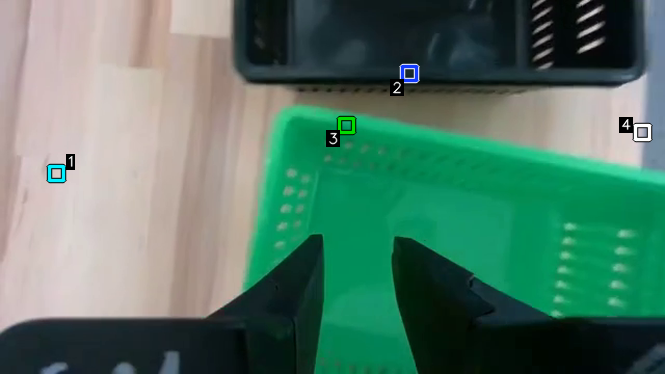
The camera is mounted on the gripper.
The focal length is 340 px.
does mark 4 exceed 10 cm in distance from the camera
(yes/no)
yes
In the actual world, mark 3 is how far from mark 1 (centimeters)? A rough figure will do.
about 21 cm
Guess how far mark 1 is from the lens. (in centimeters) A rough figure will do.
about 23 cm
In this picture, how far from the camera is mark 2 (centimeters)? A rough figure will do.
about 14 cm
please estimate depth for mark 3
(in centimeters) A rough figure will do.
about 13 cm
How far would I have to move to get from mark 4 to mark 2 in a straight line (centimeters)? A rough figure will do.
about 20 cm
